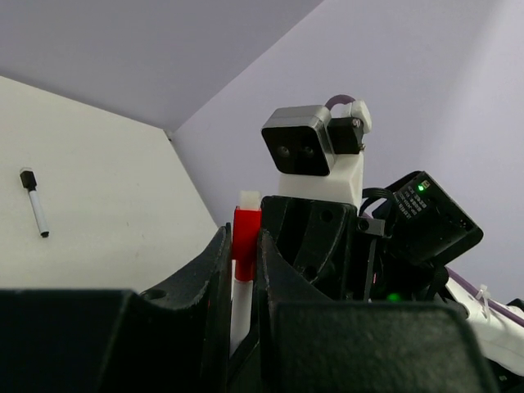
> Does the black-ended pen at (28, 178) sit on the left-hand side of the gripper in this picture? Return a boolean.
True
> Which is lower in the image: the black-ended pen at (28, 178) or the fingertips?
The fingertips
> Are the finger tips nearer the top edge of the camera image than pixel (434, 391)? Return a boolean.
True
